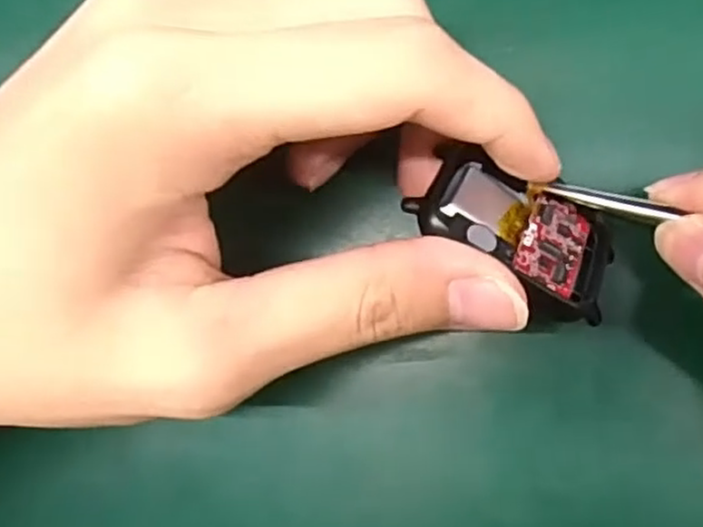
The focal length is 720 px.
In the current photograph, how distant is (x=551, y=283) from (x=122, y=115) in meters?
0.090

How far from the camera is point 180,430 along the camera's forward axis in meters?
0.185

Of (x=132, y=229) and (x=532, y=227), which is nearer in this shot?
(x=132, y=229)

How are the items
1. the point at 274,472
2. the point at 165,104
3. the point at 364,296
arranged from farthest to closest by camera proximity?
the point at 274,472 → the point at 364,296 → the point at 165,104

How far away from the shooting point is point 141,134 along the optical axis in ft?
0.404

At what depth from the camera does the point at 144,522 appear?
19.1 centimetres

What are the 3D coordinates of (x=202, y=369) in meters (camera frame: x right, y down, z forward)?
(-0.027, 0.020, 0.139)

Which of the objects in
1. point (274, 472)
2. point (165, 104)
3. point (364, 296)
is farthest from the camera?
point (274, 472)

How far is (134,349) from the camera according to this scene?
14.1cm

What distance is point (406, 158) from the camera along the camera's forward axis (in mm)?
173

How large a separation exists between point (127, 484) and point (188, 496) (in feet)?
0.054

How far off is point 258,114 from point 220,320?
40mm

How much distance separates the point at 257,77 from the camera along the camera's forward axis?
0.125m

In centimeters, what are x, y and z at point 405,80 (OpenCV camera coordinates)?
(1.0, -3.4, 13.1)

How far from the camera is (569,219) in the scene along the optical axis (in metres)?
0.166

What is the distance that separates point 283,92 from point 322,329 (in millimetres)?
46

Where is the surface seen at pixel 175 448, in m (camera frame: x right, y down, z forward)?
(-0.043, 0.046, 0.187)

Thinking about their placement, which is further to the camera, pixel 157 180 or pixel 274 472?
pixel 274 472

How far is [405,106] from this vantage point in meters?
0.133

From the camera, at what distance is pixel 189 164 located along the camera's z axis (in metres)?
0.127

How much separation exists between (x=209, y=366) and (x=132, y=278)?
0.072 feet

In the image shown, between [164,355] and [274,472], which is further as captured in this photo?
[274,472]
